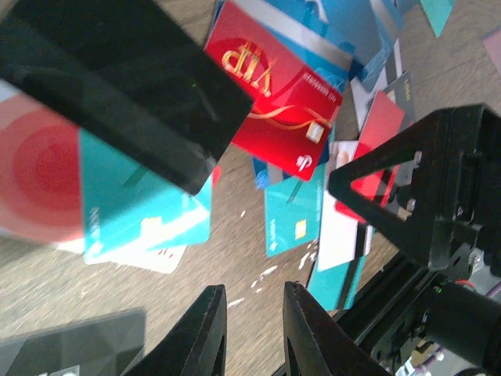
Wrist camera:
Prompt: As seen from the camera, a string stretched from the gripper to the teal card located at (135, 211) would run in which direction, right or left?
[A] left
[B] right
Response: A

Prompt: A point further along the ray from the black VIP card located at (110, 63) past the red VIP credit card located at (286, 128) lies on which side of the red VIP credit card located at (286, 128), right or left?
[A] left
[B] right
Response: B

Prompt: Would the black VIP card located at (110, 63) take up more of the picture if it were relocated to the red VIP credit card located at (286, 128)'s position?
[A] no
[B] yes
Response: A

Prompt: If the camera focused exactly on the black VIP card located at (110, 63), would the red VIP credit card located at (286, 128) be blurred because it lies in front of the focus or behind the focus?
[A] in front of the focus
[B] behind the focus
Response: B

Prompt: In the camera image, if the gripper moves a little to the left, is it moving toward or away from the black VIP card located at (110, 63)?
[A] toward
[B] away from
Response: A

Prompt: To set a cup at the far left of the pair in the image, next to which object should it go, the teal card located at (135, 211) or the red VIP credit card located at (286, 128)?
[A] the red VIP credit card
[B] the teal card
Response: B

